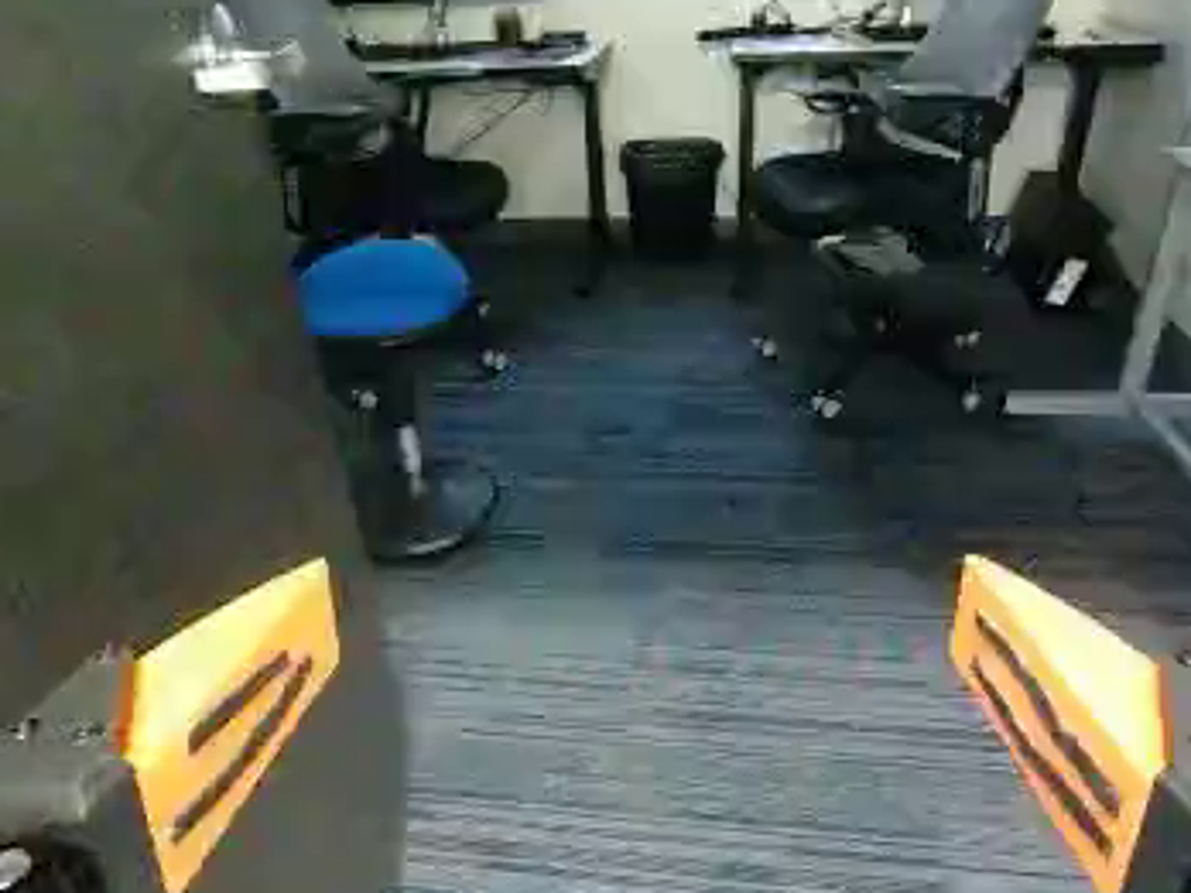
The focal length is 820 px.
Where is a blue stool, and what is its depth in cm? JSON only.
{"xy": [374, 295], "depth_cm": 140.9}
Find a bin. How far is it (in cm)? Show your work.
Pixel: (672, 176)
Edges: (672, 138), (672, 258)
Size in pixels = 258 - 138 = 120 px
True size ~ 43.0 cm
Depth = focal length * true size / size in pixels = 820 * 43.0 / 120 = 293.8 cm
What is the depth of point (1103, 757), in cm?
12.5
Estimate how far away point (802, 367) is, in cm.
226.2
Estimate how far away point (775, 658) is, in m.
1.369
